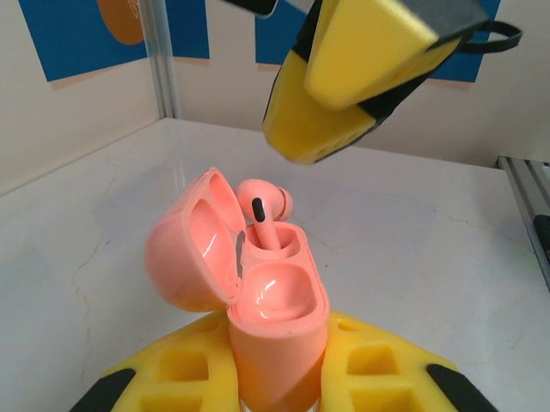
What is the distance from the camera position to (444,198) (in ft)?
1.623

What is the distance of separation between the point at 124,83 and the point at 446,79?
2.070 ft

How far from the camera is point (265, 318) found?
0.072 meters

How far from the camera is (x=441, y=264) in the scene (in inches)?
14.83

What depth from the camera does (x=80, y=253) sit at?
38.8cm

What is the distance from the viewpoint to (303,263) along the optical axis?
0.286 ft

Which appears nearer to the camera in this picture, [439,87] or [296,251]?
[296,251]

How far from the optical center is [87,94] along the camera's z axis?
0.628 metres

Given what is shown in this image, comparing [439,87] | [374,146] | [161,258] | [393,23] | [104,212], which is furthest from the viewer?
[374,146]

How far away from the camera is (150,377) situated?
0.062 metres

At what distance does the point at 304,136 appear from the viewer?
0.153 metres

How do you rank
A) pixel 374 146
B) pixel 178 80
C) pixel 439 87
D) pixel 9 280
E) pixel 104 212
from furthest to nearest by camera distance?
1. pixel 178 80
2. pixel 374 146
3. pixel 439 87
4. pixel 104 212
5. pixel 9 280

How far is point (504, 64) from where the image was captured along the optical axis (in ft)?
1.813

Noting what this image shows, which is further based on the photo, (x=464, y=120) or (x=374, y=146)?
(x=374, y=146)

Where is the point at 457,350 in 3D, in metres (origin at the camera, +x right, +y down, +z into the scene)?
(0.156, 0.126, 0.287)

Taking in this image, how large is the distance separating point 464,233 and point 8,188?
67.1 centimetres

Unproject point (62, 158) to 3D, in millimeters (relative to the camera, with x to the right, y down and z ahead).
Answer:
(-386, -83, 606)

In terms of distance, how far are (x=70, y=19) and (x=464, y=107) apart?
706 mm

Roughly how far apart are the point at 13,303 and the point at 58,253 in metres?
0.073

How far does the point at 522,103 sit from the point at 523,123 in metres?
0.036

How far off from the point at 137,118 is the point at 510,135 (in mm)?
752

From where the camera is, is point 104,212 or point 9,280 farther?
point 104,212

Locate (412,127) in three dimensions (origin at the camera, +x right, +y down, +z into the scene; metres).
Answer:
(0.267, -0.149, 0.654)
